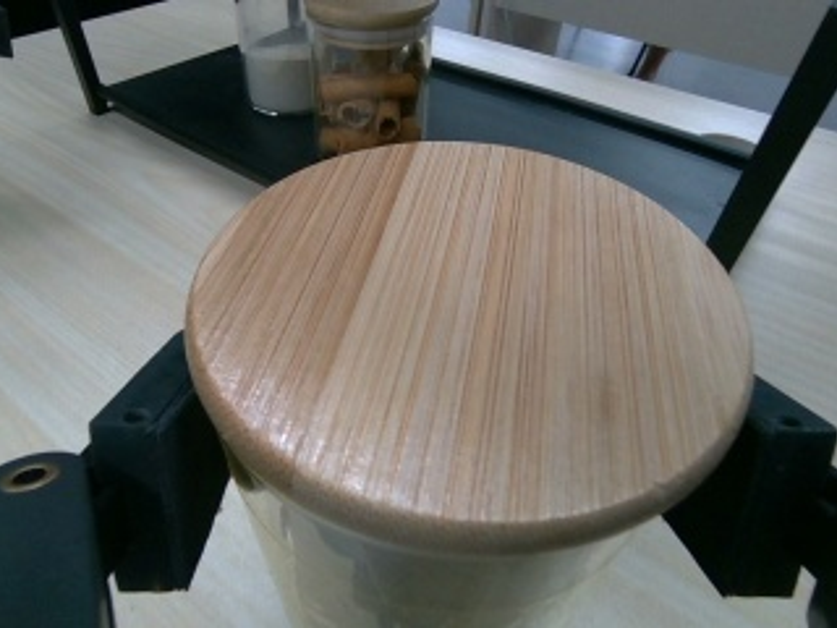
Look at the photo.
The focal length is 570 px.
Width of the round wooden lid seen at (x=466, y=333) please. 6.7 cm
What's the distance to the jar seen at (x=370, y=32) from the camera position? 29.6 cm
